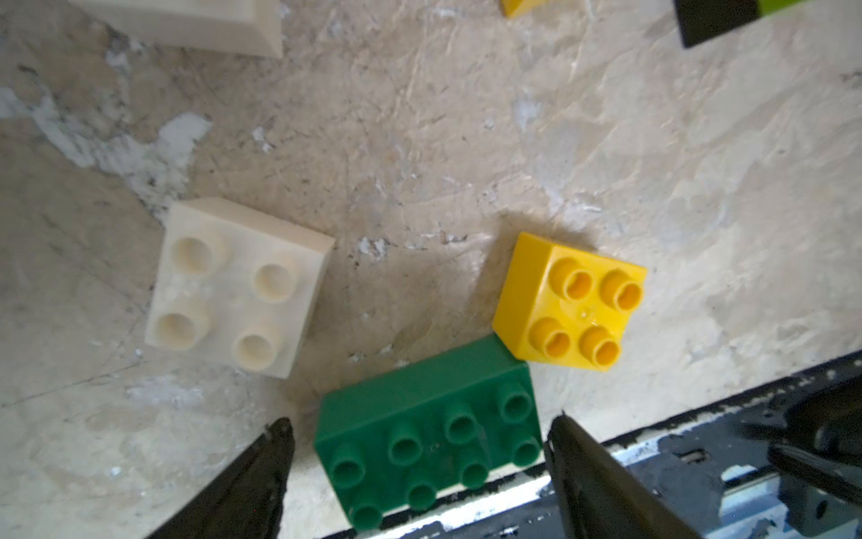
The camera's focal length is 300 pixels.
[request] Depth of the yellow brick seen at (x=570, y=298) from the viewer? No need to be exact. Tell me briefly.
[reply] In camera coordinates, the yellow brick seen at (x=570, y=298) has a depth of 8 cm.
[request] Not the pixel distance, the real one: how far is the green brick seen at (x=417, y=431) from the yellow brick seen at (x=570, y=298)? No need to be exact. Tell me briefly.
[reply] The green brick seen at (x=417, y=431) and the yellow brick seen at (x=570, y=298) are 5 cm apart.
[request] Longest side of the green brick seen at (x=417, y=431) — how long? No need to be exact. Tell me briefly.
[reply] The object referred to as the green brick seen at (x=417, y=431) is roughly 6 cm long.
